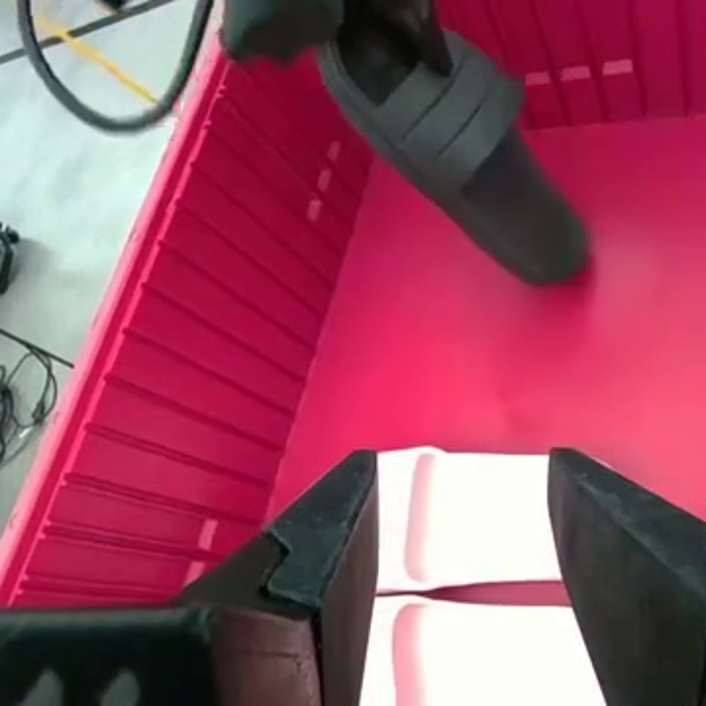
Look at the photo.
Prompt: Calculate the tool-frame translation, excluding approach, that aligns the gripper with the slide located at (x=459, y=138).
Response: Move the gripper 0.8 inches right and 2.0 inches up.

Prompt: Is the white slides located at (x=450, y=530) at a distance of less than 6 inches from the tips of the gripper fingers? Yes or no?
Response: no

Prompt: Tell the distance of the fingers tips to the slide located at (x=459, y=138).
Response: The gap is 12.2 inches.

